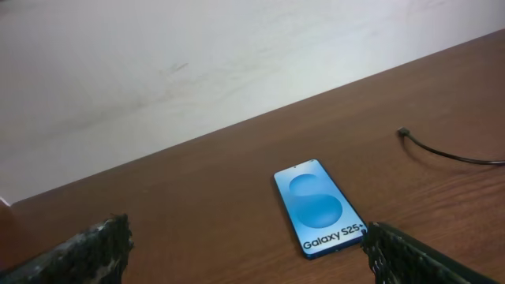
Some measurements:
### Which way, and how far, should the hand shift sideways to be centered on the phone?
0.088 metres right.

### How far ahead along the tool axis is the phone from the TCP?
0.155 metres.

